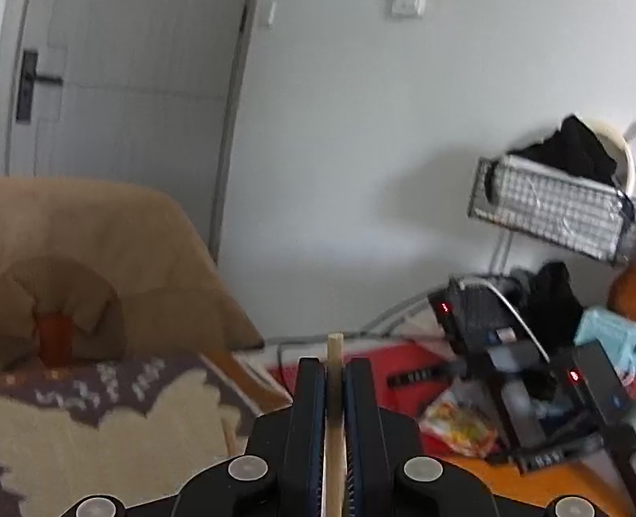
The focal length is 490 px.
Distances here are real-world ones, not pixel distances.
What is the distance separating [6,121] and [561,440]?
5.350 ft

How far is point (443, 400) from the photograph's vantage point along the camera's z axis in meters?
0.557

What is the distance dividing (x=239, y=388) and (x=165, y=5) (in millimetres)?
1434

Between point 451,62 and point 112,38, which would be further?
point 112,38

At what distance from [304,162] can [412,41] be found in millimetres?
488

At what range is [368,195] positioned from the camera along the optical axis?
3.804 feet

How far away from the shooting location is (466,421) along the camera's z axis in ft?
1.696

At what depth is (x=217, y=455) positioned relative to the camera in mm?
412

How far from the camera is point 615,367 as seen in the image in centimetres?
48.7

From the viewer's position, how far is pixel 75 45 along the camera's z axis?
4.393ft

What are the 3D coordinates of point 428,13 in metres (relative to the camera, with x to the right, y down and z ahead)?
(0.240, -0.539, 0.967)

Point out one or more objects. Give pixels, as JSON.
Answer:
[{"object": "wooden chopstick", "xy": [332, 504]}]

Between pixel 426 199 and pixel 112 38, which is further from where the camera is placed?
pixel 112 38

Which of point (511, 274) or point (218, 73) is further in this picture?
point (218, 73)

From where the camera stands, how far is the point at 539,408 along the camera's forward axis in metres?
0.478

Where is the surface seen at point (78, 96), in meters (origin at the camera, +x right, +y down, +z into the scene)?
(-0.786, -0.521, 1.410)

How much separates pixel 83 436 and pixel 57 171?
4.373 feet

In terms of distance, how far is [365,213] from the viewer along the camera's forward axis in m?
1.168
